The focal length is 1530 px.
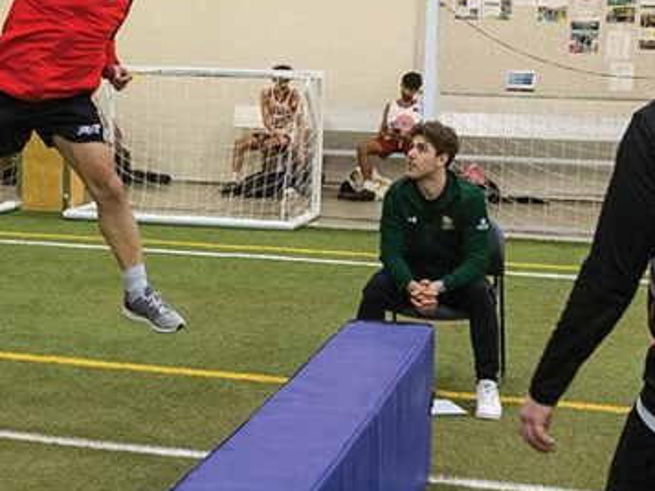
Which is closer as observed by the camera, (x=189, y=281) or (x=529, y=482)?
(x=529, y=482)

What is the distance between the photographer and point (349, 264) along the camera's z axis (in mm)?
11209

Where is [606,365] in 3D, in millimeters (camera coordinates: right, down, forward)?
(1454, 626, 7925)

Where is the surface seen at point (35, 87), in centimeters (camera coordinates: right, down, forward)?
(-134, -72, 713)

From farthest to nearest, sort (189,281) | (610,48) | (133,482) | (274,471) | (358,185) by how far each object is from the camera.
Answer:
(358,185) > (610,48) > (189,281) > (133,482) > (274,471)

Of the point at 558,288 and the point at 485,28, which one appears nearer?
the point at 558,288

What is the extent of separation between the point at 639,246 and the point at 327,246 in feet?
30.8

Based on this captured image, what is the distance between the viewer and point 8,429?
6.27 metres

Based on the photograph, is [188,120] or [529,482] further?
[188,120]

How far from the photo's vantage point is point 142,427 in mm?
6385

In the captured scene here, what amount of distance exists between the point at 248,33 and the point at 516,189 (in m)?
4.98

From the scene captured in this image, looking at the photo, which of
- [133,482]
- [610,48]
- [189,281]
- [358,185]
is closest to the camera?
[133,482]

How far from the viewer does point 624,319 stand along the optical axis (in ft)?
31.1

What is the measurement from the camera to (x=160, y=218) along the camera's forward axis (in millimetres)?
13411

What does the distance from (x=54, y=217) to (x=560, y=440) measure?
8.46 meters

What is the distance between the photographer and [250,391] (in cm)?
713

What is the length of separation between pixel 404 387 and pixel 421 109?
34.1ft

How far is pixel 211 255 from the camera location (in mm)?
11586

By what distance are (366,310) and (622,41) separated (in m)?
6.93

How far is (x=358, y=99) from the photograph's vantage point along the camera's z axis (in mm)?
17708

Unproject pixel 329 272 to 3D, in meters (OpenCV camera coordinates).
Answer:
(0.01, 0.19, 10.84)

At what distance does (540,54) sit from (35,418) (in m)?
7.76

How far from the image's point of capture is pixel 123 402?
6851 mm
